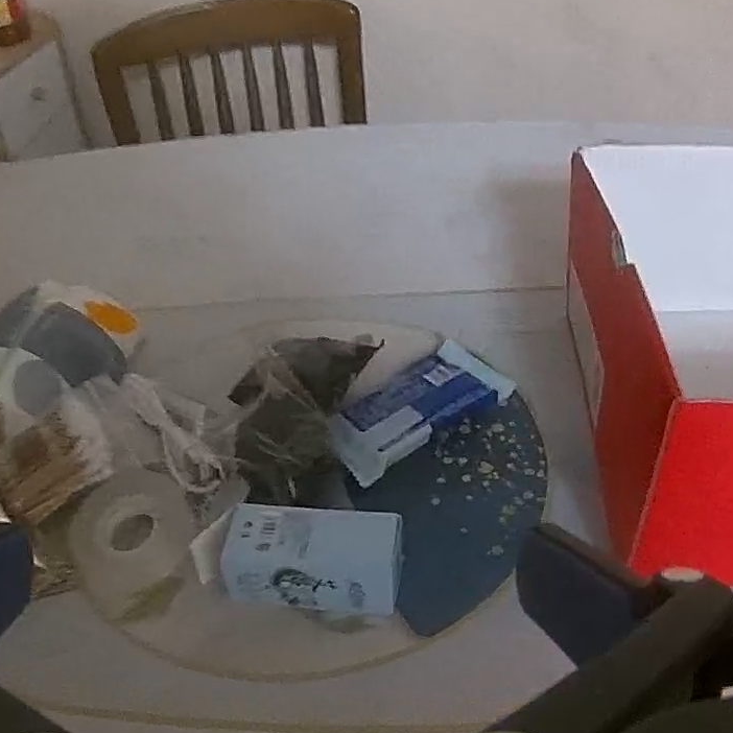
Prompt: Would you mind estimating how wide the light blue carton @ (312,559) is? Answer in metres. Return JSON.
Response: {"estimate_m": 0.040}

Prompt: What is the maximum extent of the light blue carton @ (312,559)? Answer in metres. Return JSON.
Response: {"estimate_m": 0.069}

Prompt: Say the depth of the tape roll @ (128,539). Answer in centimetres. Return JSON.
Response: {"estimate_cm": 34.2}

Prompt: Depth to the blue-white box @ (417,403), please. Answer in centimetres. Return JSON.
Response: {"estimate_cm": 37.0}

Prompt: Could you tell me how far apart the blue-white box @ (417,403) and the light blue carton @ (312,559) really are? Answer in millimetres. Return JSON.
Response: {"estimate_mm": 109}

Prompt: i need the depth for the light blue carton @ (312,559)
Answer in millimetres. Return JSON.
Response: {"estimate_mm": 292}

